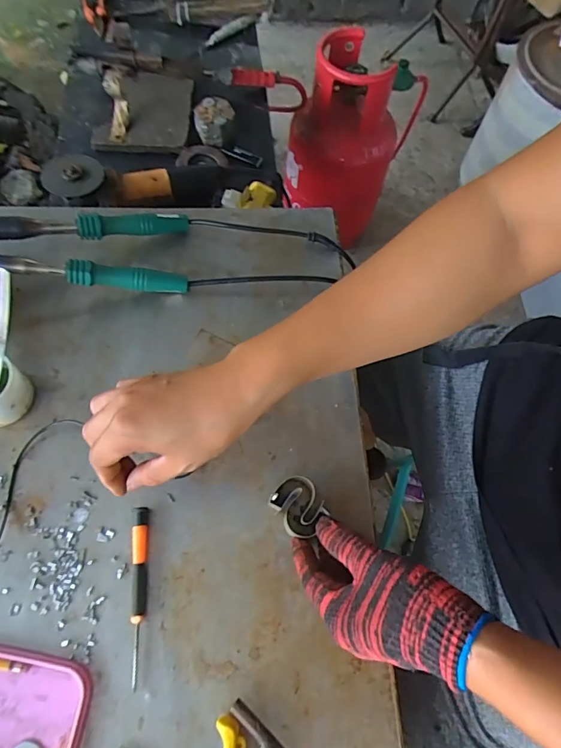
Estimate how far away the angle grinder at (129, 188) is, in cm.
73.0
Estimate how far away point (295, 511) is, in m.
0.413
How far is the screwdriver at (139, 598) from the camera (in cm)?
39.4
